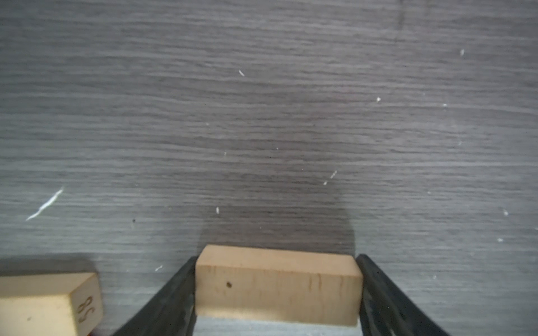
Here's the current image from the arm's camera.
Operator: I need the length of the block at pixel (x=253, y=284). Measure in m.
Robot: 0.073 meters
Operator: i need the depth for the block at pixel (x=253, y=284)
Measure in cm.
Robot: 8.3 centimeters
